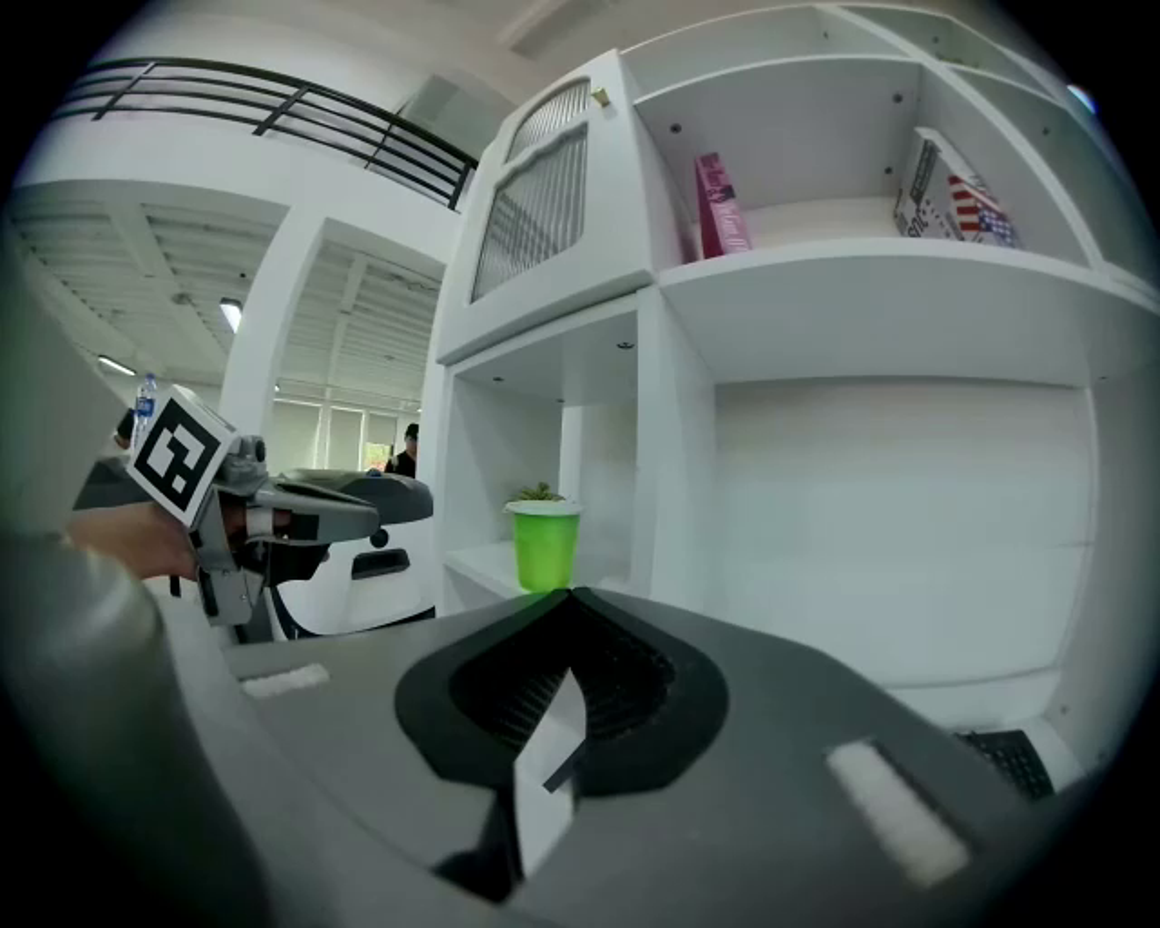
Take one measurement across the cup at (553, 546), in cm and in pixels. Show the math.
Actual span: about 5.4 cm
Endpoints: (515, 546), (575, 546)
Span in the image = 575 - 515 = 60 px
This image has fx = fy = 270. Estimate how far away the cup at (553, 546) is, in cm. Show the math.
Distance = focal length * actual span / span in the image = 270 * 5.4 / 60 = 24.3 cm
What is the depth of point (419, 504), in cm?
75.9
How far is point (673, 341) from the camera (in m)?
0.190
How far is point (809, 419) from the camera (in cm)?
30.9
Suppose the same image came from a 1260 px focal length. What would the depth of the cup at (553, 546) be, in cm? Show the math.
Distance = focal length * actual span / span in the image = 1260 * 5.4 / 60 = 113.4 cm
